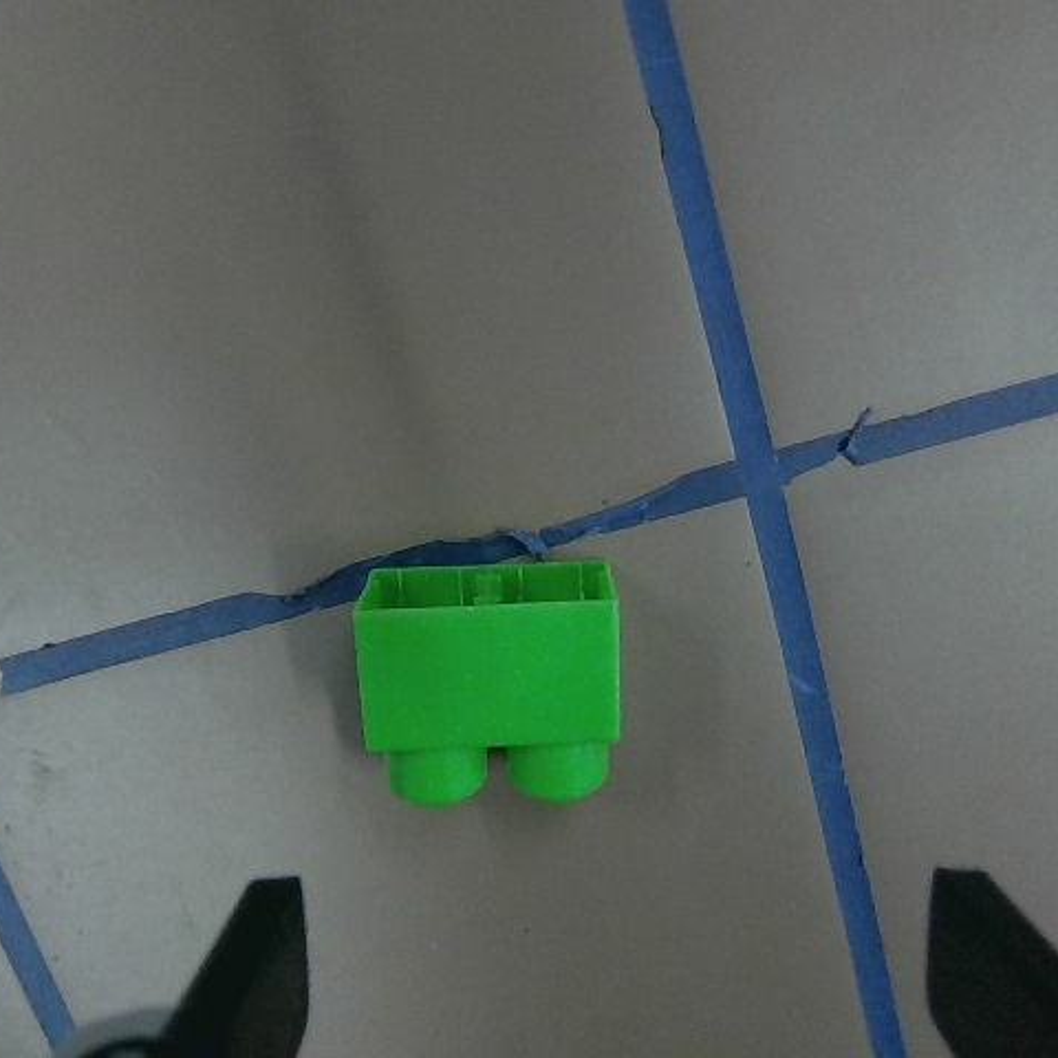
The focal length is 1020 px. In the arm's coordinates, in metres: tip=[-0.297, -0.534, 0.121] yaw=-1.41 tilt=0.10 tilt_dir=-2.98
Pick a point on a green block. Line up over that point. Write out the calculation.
Green block: pixel (486, 684)
Going straight down, the gripper lands at: (587, 703)
Gap right in the picture ≈ -0.024 m
Gap up in the picture ≈ 0.005 m
Picture right, in the arm's axes = (cos(yaw), sin(yaw)) = (cos(-1.41), sin(-1.41)) = (0.160, -0.987)
Picture up, in the arm's axes = (-sin(yaw), cos(yaw)) = (0.987, 0.160)
Move = gap right × picture right + gap up × picture up = -0.024 × (0.160, -0.987) + 0.005 × (0.987, 0.160) = (0.001, 0.024) m
Target = tip + move = (-0.297, -0.534) + (0.001, 0.024) = (-0.296, -0.510) m
Distance to move = √(0.001² + 0.024²) = 0.024 m
Lined up to begin with (within 0.02 m)? 0.024 ≥ 0.02, so no
